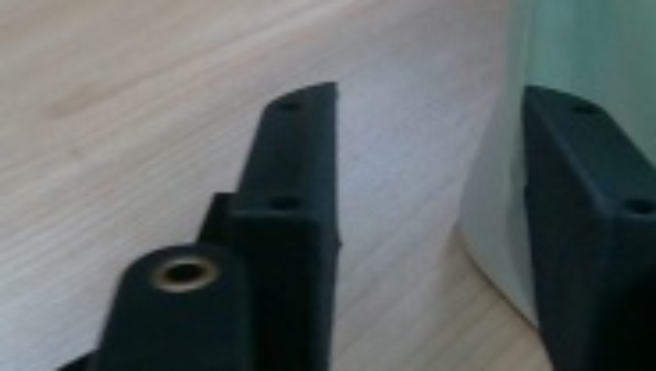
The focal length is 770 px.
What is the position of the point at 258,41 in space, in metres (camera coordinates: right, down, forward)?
(-0.024, -0.051, 0.270)

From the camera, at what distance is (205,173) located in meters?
0.242

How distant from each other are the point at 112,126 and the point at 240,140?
1.61 inches

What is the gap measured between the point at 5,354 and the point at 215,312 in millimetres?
163

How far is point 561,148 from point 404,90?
179 mm

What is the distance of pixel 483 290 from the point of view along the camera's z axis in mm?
231

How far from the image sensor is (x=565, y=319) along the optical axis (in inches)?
3.37

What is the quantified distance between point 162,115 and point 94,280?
5.8cm

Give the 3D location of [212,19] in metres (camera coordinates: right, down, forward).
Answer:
(-0.041, -0.059, 0.273)

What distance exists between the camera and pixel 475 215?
22.7cm

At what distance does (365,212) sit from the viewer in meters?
0.241

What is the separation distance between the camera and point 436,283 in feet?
0.756

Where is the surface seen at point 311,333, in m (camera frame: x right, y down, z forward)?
(-0.002, 0.015, 0.081)

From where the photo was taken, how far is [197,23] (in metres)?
0.272

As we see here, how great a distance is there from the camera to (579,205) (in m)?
0.082

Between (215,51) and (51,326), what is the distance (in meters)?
0.105

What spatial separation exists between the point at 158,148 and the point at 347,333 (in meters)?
0.083

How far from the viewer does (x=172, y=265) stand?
0.074m
